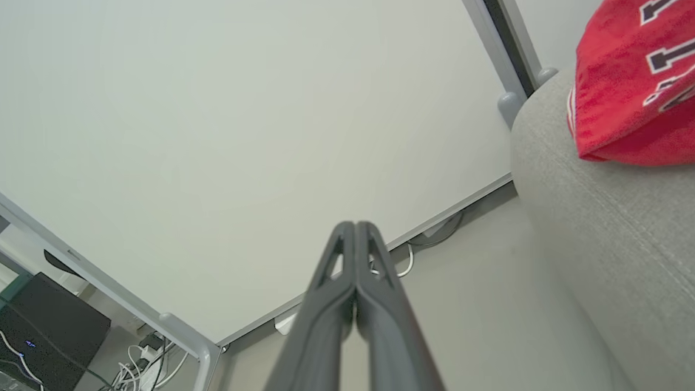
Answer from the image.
need distance the point at (574, 307) to the point at (34, 214)
(in cm) Number only.
106.3
Compute the norm of the vector from the point at (447, 247) to the point at (308, 205). (in cm) Number only.
33.1
Find the depth of the point at (34, 214). (in cm) Number only.
77.4
Check which of the point at (574, 307) and the point at (411, 79) is farther from the camera.
point at (411, 79)
Is the point at (308, 205) nearer than 110 cm to the camera or not?
yes
